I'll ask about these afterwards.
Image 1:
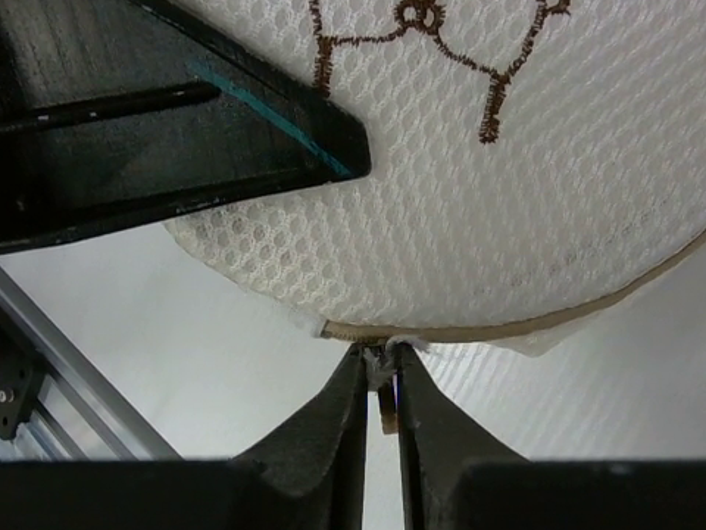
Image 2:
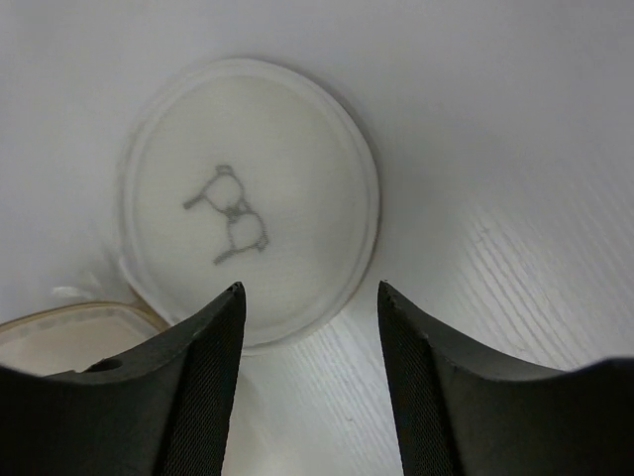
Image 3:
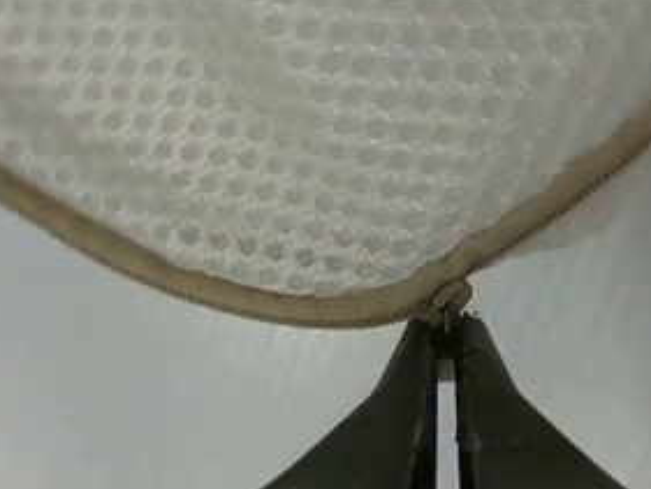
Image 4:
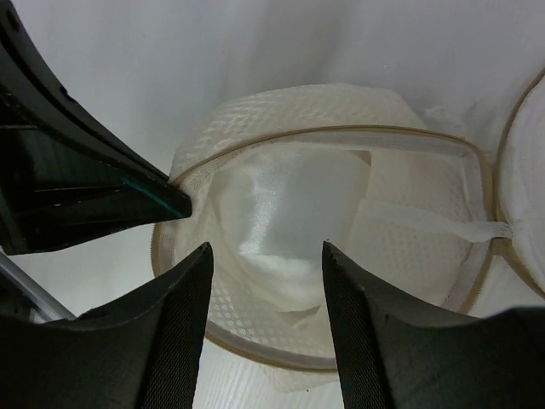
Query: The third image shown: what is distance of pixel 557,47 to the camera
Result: 4.9 inches
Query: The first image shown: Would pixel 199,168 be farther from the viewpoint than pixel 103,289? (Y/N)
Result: N
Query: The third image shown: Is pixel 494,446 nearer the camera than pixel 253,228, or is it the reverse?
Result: pixel 494,446
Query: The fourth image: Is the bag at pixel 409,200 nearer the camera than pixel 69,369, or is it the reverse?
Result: pixel 69,369
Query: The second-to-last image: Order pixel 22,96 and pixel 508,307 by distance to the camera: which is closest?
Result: pixel 22,96
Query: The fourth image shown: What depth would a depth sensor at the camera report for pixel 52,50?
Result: 13.3 inches
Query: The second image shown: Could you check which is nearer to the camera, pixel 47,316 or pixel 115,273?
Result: pixel 47,316
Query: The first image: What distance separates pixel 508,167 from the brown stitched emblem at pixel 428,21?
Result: 1.5 inches
